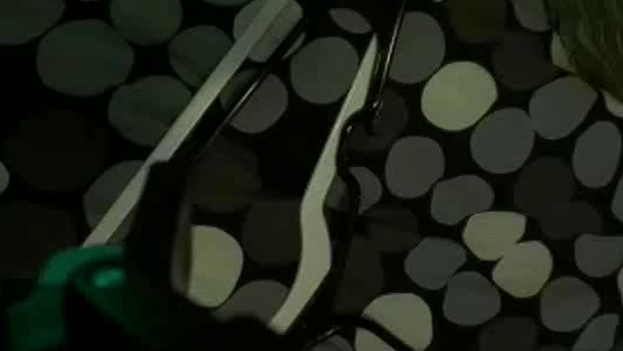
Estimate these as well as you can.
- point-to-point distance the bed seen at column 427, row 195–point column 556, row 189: 3.6 inches
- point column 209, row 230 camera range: 20.2 inches
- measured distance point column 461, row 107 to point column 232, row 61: 6.0 inches
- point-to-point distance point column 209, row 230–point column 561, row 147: 9.5 inches
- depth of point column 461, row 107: 21.7 inches
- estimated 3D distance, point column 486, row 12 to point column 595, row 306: 8.7 inches
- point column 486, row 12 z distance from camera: 21.5 inches
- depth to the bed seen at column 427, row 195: 21.9 inches
